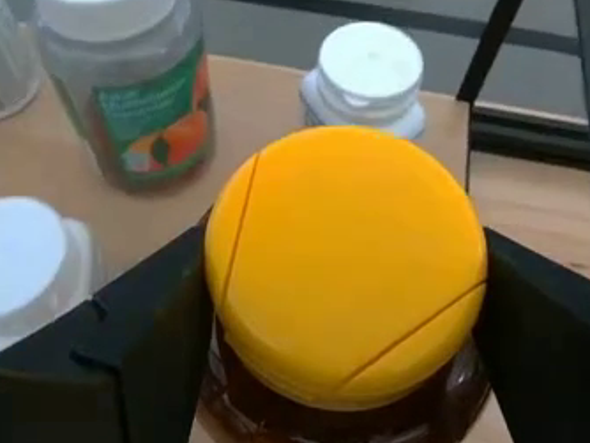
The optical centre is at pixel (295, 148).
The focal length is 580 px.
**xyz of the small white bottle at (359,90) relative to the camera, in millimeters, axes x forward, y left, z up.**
(208, -25, 22)

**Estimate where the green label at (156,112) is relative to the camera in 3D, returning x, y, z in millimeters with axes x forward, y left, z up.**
(226, 52, 15)

